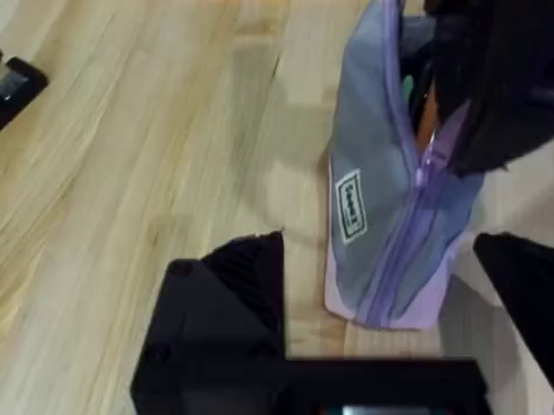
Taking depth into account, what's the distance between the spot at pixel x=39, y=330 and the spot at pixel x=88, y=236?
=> about 72 millimetres
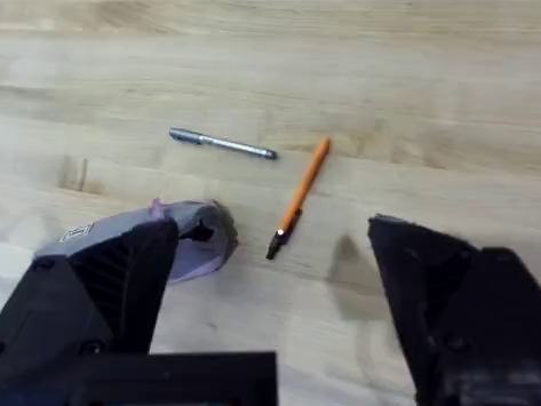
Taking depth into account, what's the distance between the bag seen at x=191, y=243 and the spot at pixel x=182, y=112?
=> about 186 millimetres
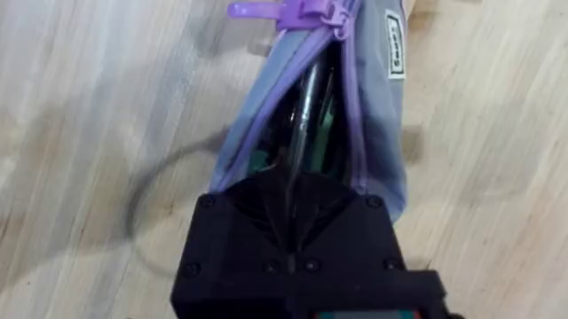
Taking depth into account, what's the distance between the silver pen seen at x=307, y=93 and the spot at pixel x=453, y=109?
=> about 130 millimetres
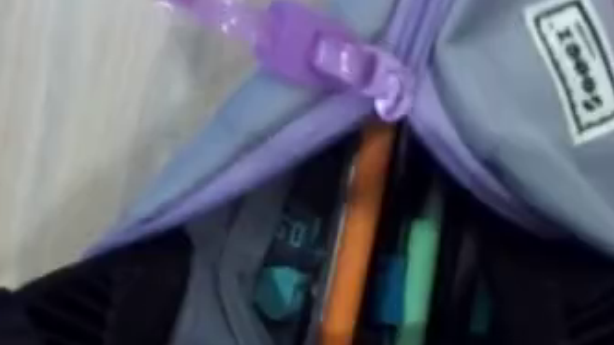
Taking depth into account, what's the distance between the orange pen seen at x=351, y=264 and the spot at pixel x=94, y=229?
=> about 135 millimetres
